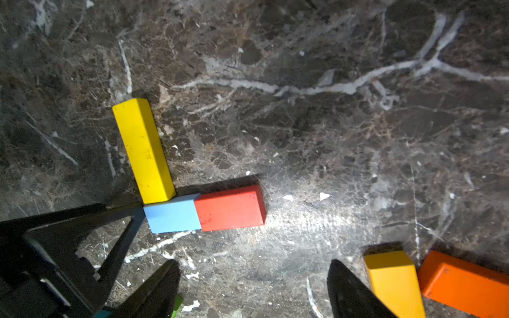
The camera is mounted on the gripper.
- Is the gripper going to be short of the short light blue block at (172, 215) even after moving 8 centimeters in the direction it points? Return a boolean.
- False
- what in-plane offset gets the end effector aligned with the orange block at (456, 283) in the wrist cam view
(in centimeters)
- Right 14.0 centimeters, down 3.6 centimeters.
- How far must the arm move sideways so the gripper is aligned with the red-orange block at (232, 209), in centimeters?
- Left 1.8 centimeters.
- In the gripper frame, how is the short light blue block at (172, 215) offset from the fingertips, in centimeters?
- Left 7.6 centimeters, down 2.9 centimeters, forward 6.6 centimeters.
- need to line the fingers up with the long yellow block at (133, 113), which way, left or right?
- Left.
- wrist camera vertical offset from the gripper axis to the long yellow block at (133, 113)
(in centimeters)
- Up 5.4 centimeters.
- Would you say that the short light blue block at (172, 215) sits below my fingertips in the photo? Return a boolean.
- False.
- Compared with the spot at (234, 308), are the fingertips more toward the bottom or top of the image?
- Top.
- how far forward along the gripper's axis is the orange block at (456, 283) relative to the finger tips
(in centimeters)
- 1.3 centimeters.
